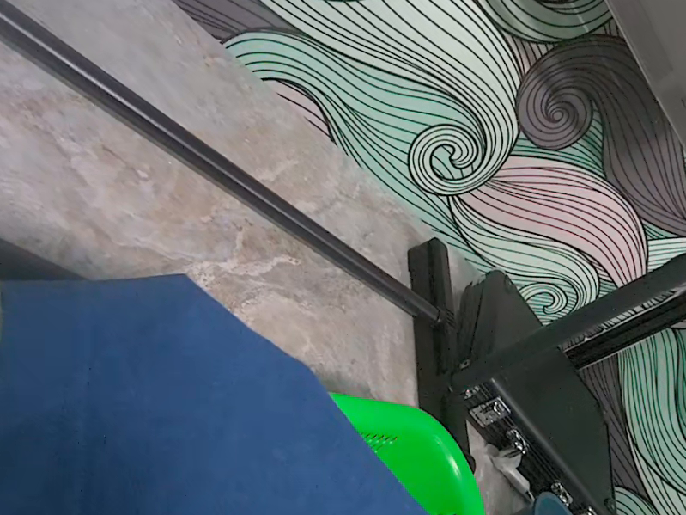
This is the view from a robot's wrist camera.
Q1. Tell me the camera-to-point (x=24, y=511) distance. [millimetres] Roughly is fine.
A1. 207

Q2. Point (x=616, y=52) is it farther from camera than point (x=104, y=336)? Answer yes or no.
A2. Yes.

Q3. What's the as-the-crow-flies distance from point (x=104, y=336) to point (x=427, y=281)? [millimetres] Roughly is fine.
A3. 493

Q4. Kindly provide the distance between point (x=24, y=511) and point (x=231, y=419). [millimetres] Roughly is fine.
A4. 67

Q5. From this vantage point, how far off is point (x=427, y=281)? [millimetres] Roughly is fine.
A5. 691

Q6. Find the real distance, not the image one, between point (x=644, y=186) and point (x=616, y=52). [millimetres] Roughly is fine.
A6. 216

